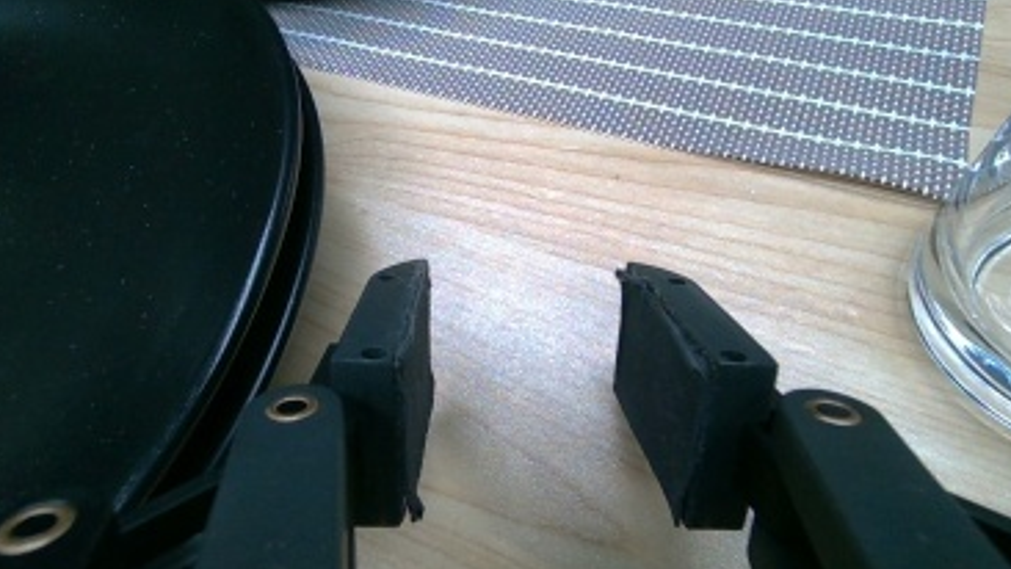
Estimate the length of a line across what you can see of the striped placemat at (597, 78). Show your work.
Real span ≈ 15.3 cm
Edge pixels: (366, 78), (973, 78)
Span in the image = 973 - 366 = 607 px
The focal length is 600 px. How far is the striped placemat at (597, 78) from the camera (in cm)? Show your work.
Depth = focal length × real span / span in the image = 600 × 15.3 / 607 = 15.1 cm
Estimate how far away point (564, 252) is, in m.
0.131
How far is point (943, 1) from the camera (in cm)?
15.6
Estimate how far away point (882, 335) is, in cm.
11.2
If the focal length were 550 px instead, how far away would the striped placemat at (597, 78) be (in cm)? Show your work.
Depth = focal length × real span / span in the image = 550 × 15.3 / 607 = 13.9 cm
